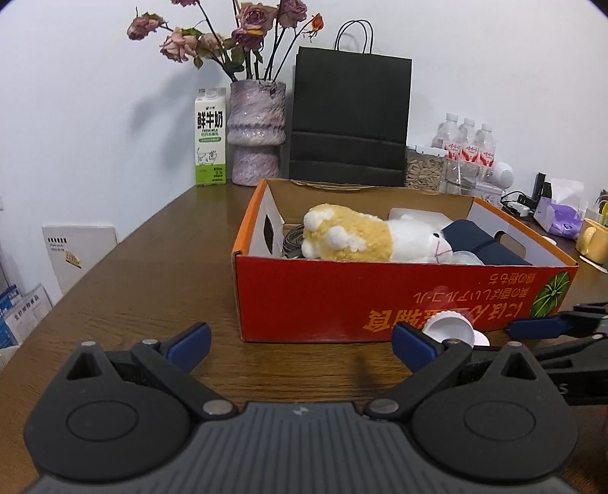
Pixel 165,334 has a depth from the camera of 20.0 centimeters.
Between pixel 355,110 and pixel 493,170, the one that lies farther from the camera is pixel 493,170.
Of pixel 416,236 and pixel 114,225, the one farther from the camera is pixel 114,225.
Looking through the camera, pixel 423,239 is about 22.5 centimeters away.
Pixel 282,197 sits 37.9 centimeters from the camera.
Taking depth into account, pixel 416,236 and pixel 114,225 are 91.5 centimeters apart.
